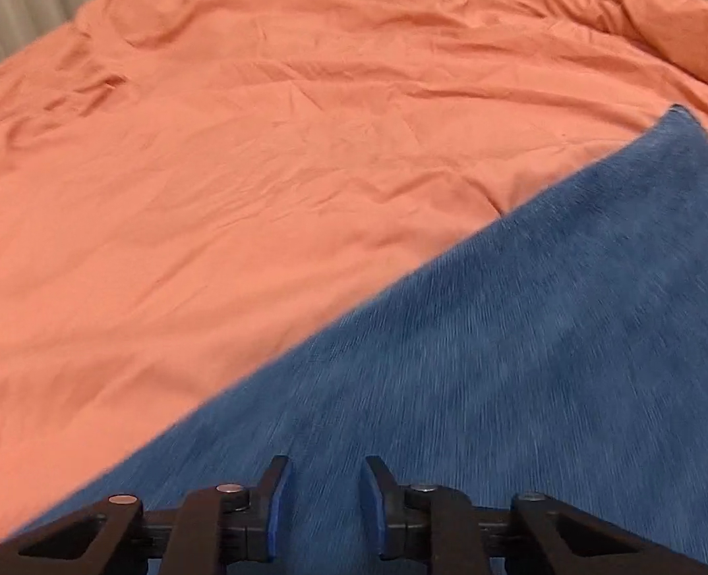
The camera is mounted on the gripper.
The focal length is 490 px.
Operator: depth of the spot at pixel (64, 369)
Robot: Roughly 21.1 centimetres
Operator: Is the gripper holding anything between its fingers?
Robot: No, there is nothing between the gripper's fingers.
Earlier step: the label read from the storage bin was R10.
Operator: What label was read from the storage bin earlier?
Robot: The label read from the storage bin was R10.
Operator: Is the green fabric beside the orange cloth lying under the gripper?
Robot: The fabric under the gripper is blue, not green.
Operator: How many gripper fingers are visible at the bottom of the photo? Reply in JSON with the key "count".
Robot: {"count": 2}
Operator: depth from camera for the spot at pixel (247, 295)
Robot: Roughly 23.4 centimetres
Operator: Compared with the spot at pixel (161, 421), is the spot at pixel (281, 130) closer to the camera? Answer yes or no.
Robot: No
